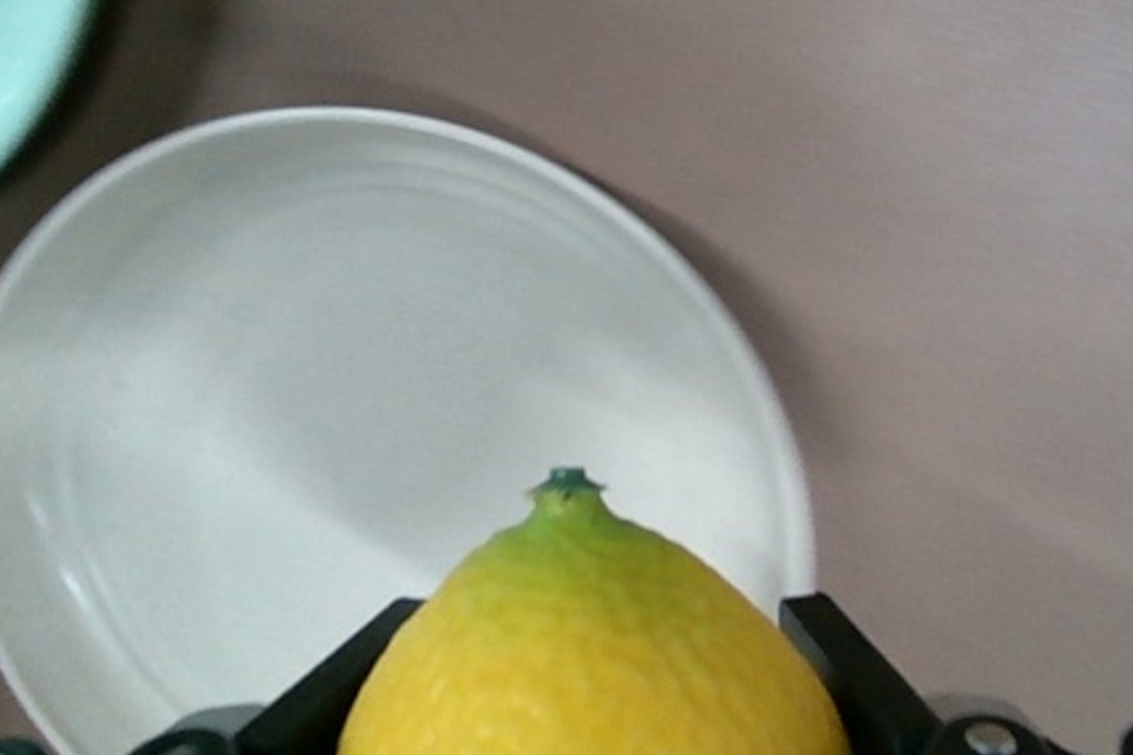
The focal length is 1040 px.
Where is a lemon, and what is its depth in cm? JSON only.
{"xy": [585, 710], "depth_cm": 10.1}
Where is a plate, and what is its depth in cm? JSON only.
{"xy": [283, 364], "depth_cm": 24.9}
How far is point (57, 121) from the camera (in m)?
0.252
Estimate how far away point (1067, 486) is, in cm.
25.0
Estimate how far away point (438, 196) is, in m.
0.234
